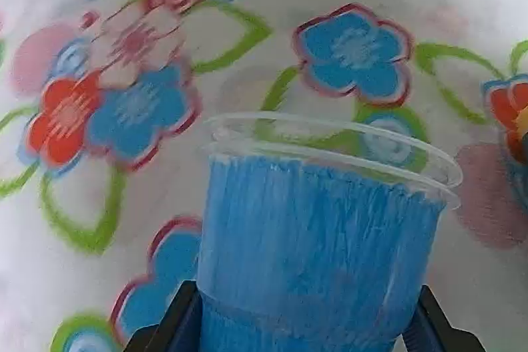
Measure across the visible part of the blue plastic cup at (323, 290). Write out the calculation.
True span: about 5.5 cm
Edges: (197, 273), (415, 303)
Span in the image = sqrt((415 - 197)^2 + (303 - 273)^2) = 220 px
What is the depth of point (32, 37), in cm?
25.5
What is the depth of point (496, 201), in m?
0.216
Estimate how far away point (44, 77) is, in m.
0.241
